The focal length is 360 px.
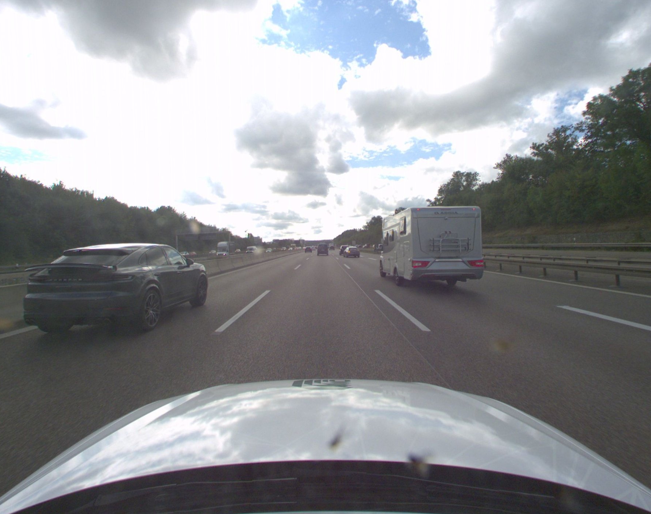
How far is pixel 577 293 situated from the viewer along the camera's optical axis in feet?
35.5

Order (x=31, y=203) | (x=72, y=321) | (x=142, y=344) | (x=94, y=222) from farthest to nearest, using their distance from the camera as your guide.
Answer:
(x=94, y=222), (x=31, y=203), (x=142, y=344), (x=72, y=321)

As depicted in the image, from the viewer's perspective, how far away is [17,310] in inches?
158

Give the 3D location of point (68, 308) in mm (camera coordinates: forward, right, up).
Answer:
(4482, -3285, -651)

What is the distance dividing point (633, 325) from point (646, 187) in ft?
120

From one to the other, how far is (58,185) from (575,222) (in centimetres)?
9334

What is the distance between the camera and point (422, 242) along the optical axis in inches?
409

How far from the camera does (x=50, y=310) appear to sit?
425 centimetres

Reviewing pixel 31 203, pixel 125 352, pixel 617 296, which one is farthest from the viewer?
pixel 31 203

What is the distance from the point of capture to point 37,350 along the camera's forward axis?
161 inches

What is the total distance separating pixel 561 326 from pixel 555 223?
47474 mm

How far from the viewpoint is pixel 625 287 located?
39.8 feet

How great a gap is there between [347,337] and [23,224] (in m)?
71.6

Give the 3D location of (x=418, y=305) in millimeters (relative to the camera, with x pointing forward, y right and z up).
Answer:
(9016, 2317, -1189)

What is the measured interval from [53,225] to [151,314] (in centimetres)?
7648

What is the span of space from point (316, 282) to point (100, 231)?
257 feet

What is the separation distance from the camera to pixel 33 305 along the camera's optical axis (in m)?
4.13

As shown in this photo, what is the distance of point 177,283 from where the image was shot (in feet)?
26.3

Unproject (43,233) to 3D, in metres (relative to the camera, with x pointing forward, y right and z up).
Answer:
(67.54, -54.91, 4.49)

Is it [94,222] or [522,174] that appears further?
[94,222]

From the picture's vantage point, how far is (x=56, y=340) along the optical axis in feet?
14.2

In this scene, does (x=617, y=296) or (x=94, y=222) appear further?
(x=94, y=222)

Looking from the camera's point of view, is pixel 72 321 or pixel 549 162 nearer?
pixel 72 321
